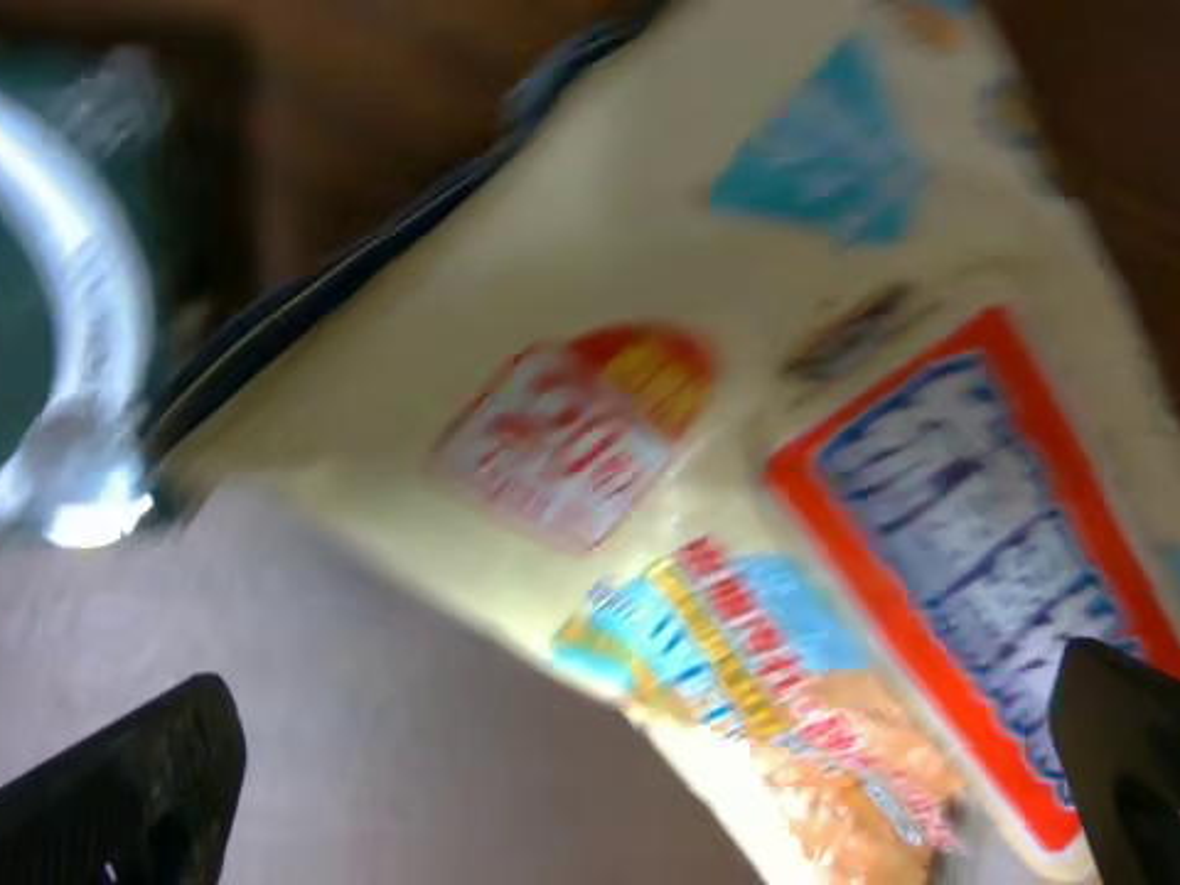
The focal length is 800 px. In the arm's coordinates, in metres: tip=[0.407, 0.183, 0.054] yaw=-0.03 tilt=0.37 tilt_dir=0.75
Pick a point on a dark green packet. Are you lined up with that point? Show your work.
Dark green packet: at (50, 229)
Where the gripper would land: (569, 624)
Gap right in the picture ≈ -0.066 m
Gap up in the picture ≈ 0.059 m
Picture right, in the arm's axes = (cos(yaw), sin(yaw)) = (cos(-0.03), sin(-0.03)) = (1.000, -0.030)
Picture up, in the arm's axes = (-sin(yaw), cos(yaw)) = (0.030, 1.000)
Move = gap right × picture right + gap up × picture up = -0.066 × (1.000, -0.030) + 0.059 × (0.030, 1.000) = (-0.064, 0.061) m
Target = tip + move = (0.407, 0.183) + (-0.064, 0.061) = (0.343, 0.244) m
Length of the move = √((-0.064)² + 0.061²) = 0.088 m
Lined up (within 0.02 m)? 0.088 ≥ 0.02, so no
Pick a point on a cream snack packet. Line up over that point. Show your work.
Cream snack packet: at (726, 416)
Where the gripper would land: (569, 624)
Gap right in the picture ≈ 0.021 m
Gap up in the picture ≈ 0.035 m
Picture right, in the arm's axes = (cos(yaw), sin(yaw)) = (cos(-0.03), sin(-0.03)) = (1.000, -0.030)
Picture up, in the arm's axes = (-sin(yaw), cos(yaw)) = (0.030, 1.000)
Move = gap right × picture right + gap up × picture up = 0.021 × (1.000, -0.030) + 0.035 × (0.030, 1.000) = (0.022, 0.034) m
Target = tip + move = (0.407, 0.183) + (0.022, 0.034) = (0.429, 0.217) m
Length of the move = √(0.022² + 0.034²) = 0.040 m
Lined up to begin with (within 0.02 m)? 0.040 ≥ 0.02, so no
